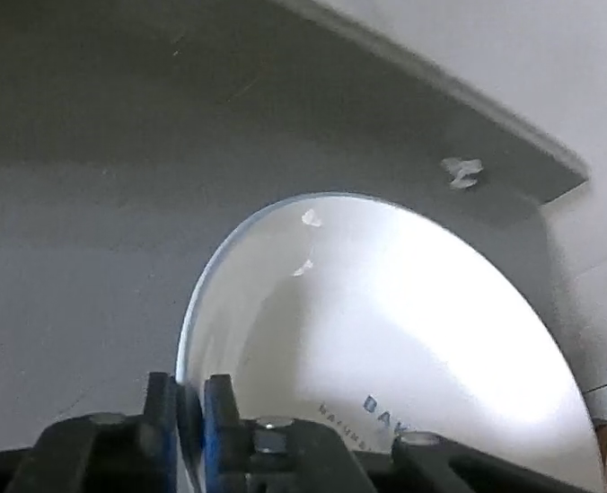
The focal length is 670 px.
Input: From where this photo was taken, how far away is the spot at (153, 250)? Roughly is fine. Answer in a sentence.
Output: The camera is separated from the spot at (153, 250) by 285mm.
Input: Find the depth of the spot at (491, 0). Roughly is fine. Answer in a sentence.
Output: By my estimate, the spot at (491, 0) is 346mm from the camera.
Input: Depth estimate for the spot at (527, 451), please. Roughly is fine. Answer in a sentence.
Output: The spot at (527, 451) has a depth from the camera of 216mm.
Input: depth from camera for the spot at (127, 71)
Roughly is fine. Answer in a sentence.
Output: In camera coordinates, the spot at (127, 71) has a depth of 316mm.
